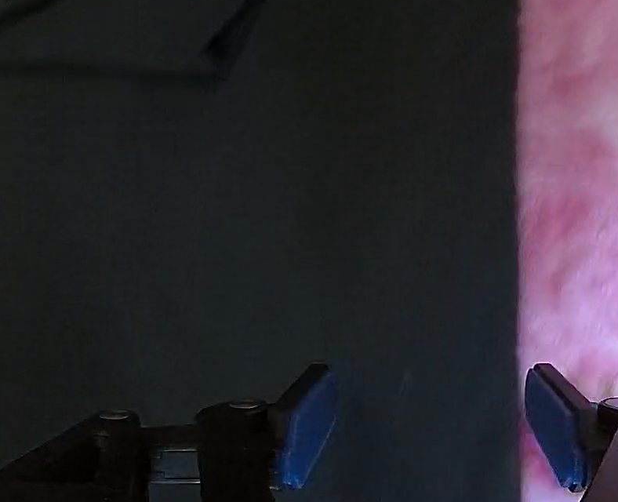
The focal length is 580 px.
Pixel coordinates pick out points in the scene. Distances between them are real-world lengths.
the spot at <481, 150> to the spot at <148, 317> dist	0.16 m
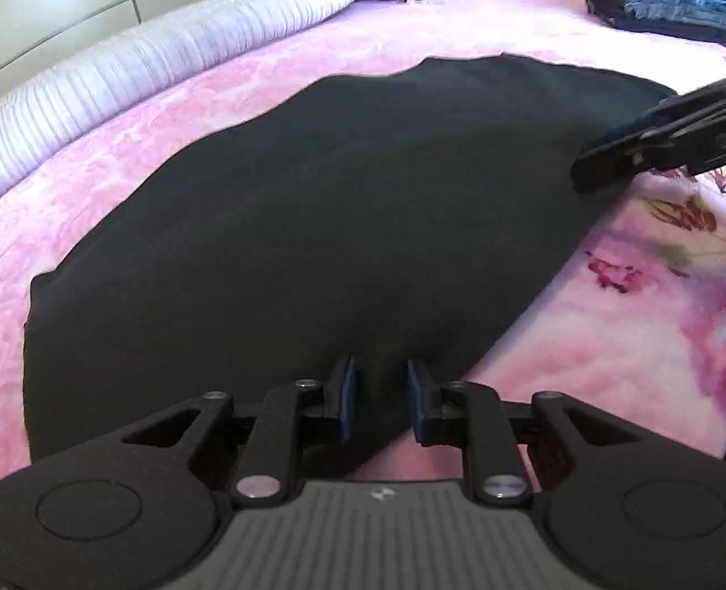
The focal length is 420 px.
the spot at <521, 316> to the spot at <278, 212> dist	0.15 m
